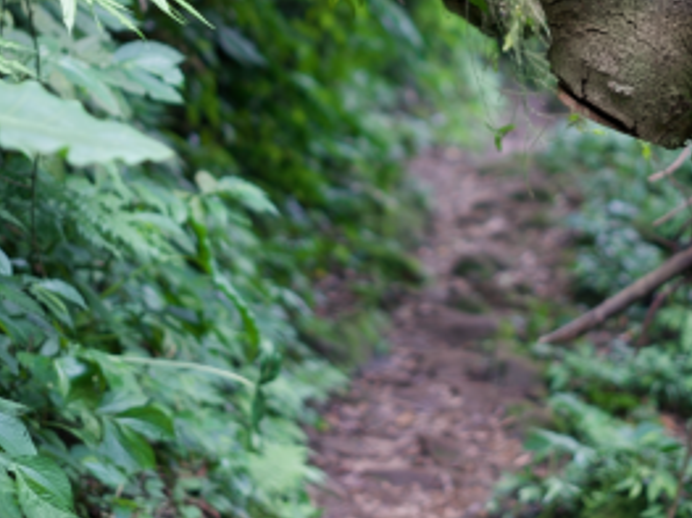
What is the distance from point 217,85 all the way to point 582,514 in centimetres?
339

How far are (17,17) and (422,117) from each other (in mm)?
8601

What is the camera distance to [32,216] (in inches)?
113

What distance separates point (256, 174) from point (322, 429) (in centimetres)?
197

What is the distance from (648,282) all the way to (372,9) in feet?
12.5

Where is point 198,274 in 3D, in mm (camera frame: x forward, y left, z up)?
(4092, 571, -55)

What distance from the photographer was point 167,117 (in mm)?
5443

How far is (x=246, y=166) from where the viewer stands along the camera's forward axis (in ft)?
20.7

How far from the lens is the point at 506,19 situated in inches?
108

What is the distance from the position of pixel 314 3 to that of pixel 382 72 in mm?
3485

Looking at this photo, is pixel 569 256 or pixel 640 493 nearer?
pixel 640 493

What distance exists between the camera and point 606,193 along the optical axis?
8.13m

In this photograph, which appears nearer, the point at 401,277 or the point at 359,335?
the point at 359,335

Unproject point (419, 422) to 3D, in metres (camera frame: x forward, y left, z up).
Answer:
(5.48, -0.39, -0.85)

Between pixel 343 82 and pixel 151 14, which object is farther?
pixel 343 82

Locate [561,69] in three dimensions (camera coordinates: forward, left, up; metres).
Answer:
(2.07, -0.45, 0.39)

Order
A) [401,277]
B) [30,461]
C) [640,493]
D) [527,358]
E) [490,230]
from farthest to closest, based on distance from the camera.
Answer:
[490,230] > [401,277] > [527,358] > [640,493] > [30,461]

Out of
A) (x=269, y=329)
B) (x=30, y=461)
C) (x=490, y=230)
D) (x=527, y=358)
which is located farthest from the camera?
(x=490, y=230)

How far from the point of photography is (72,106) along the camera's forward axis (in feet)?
4.20

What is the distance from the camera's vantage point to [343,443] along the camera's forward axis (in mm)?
5134

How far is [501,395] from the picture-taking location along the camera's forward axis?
5716 millimetres

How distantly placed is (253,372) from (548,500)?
52.9 inches

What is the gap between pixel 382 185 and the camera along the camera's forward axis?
8582 mm
